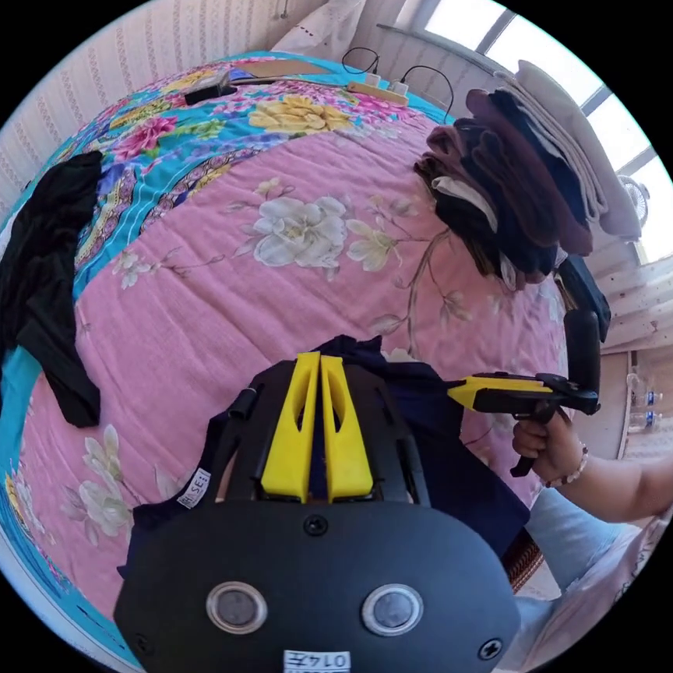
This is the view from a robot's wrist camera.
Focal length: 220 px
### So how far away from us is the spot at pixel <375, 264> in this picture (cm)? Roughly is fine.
28 cm

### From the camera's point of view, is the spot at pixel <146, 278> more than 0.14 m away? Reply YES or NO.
YES

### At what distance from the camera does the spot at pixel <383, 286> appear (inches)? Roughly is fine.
11 in

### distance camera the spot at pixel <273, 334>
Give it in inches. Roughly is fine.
9 in

